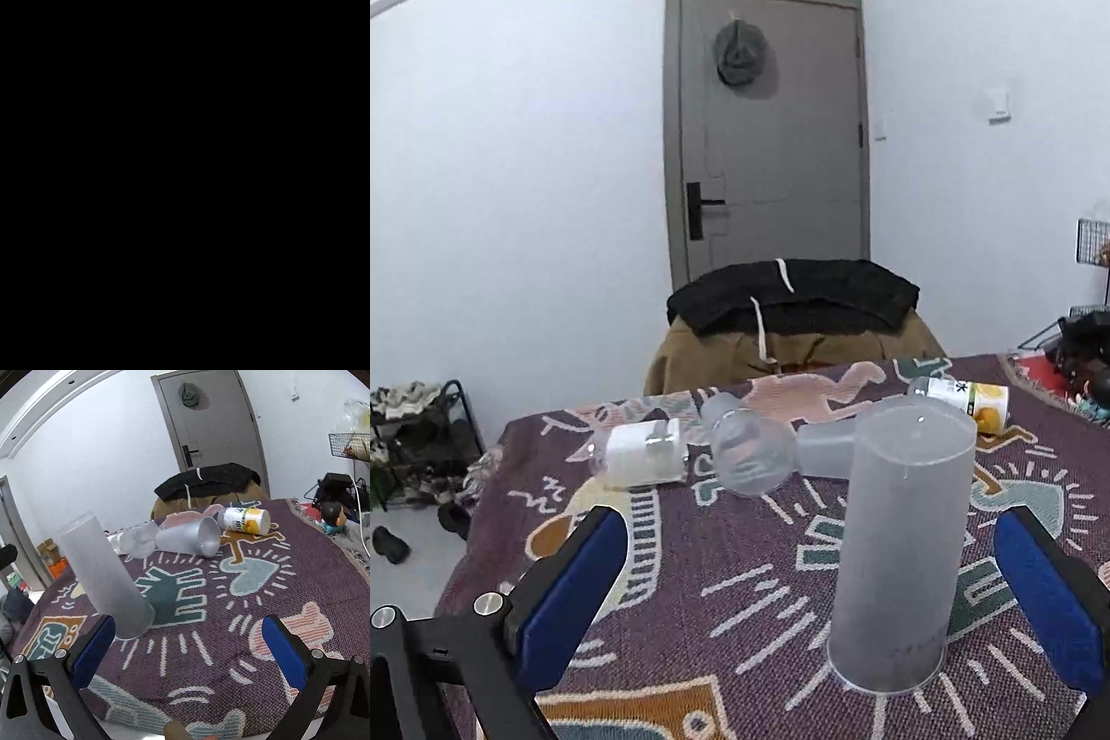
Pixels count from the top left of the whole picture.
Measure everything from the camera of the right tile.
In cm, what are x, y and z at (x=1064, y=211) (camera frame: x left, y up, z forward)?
(-78.9, 40.9, 83.0)

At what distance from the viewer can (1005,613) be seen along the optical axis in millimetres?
250

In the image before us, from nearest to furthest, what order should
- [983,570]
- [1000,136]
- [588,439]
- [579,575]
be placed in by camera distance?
[579,575], [983,570], [588,439], [1000,136]

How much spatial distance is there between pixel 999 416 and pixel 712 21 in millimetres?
1846

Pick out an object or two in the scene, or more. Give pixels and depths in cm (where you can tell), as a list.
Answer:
- clear cup [745,452]
- patterned cloth [688,606]: 31.2 cm
- white label [643,452]: 44.7 cm
- frosted cup [899,544]: 18.0 cm

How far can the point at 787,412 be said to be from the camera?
1.961 ft

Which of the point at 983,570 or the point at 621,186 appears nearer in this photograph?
the point at 983,570

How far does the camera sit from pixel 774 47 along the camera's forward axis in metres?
1.51

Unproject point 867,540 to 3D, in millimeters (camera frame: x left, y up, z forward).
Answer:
(-58, -81, 190)

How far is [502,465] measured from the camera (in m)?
0.48

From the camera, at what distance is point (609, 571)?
0.10 meters

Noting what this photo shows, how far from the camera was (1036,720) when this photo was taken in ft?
0.53

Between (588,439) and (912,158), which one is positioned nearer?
(588,439)

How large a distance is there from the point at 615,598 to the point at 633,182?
5.307 ft

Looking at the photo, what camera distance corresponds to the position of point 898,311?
77.5 cm

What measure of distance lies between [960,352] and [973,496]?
3.692 ft

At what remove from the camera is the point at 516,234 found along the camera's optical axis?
61.37 inches

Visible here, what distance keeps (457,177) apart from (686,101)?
993 mm
